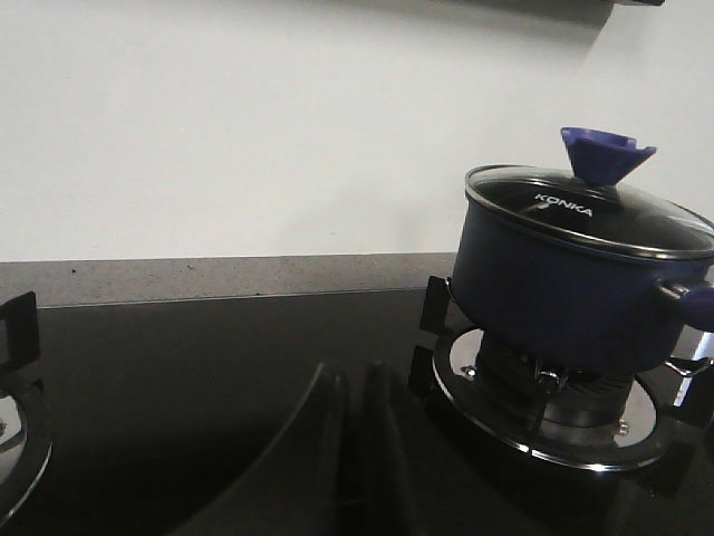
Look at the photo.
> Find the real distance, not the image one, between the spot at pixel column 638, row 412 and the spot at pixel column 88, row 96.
I'd say 501 mm.
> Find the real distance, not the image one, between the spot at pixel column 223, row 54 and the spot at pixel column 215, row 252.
I'd say 196 mm.
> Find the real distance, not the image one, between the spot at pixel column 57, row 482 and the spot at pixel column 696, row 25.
I'd say 778 mm.
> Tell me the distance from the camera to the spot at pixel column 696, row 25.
663 mm from the camera.
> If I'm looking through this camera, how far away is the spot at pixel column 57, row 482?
That's 292 mm.
